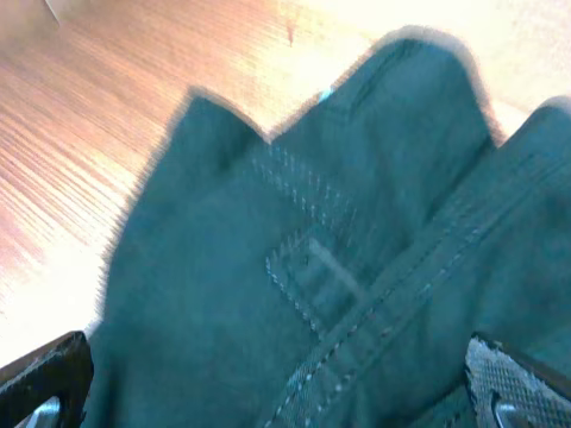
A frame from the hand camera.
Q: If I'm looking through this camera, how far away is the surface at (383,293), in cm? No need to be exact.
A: around 11 cm
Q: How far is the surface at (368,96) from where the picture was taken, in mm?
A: around 143 mm
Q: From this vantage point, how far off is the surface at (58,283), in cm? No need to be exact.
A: around 18 cm
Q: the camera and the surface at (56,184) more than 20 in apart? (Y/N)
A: N
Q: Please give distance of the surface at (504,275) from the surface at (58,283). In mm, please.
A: around 183 mm
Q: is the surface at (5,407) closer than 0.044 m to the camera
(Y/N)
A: N
